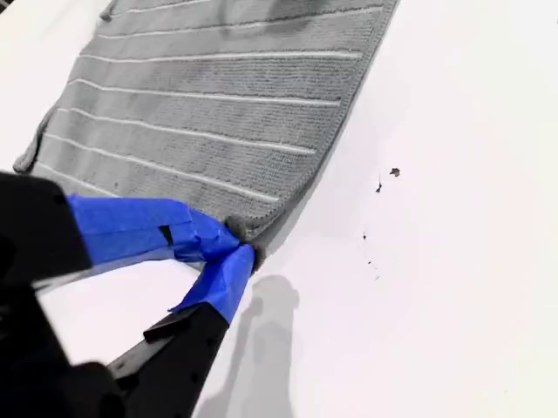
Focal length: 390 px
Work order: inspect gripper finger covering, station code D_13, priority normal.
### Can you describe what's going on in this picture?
A dark gripper with blue tape on its fingers is at the corner of a grey cloth with pale stripes. The cloth lies on a white surface that has a few small dark marks on it.

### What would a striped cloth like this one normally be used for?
Drying or wiping things

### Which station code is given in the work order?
The station code in the work order is D_13.

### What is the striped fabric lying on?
The striped fabric is lying on a white surface.

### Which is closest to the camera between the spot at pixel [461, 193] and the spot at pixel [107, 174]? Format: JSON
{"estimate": "spot at pixel [461, 193]"}

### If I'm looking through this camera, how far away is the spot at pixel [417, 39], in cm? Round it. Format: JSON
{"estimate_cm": 16}

